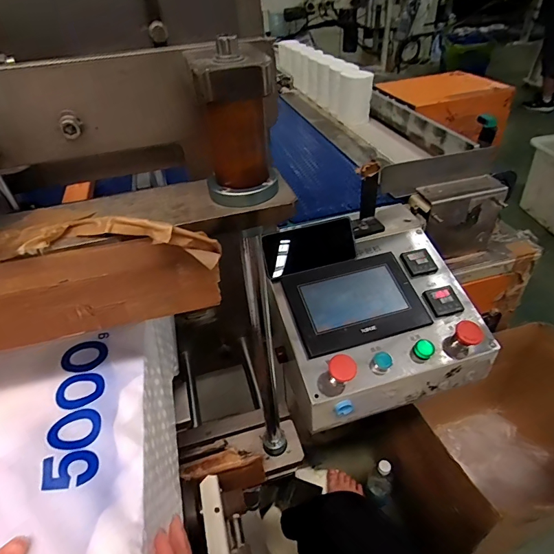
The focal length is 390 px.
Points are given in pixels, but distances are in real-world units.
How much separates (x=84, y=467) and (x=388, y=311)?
1.534 feet

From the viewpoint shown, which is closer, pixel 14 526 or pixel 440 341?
pixel 14 526

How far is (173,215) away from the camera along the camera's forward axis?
27.7cm

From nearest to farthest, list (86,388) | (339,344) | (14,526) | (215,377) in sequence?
(14,526), (86,388), (339,344), (215,377)

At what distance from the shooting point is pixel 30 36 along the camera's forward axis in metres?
0.392

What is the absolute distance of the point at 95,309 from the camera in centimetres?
28.4

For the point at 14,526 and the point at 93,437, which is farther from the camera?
the point at 93,437

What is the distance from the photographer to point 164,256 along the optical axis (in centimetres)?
27.5

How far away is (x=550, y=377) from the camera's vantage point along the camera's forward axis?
1.162m

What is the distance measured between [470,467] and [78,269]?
53.66 inches

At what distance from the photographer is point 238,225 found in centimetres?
28.3

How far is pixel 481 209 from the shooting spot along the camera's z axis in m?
0.808

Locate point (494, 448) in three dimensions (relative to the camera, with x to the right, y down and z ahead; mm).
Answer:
(709, 559, 1256)

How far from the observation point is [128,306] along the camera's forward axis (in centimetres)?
29.1

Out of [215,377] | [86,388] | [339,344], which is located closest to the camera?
[86,388]

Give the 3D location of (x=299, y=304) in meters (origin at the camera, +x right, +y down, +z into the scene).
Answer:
(0.036, 0.044, 0.627)

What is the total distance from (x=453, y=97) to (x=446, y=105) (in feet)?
0.151

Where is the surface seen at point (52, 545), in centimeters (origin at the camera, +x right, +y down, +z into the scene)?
(-14.7, 17.6, 25.3)

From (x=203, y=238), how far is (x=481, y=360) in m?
0.527

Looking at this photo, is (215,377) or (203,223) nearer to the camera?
(203,223)

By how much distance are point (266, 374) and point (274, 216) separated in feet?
0.728

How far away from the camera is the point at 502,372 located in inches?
49.28

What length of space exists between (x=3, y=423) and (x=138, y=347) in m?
0.118
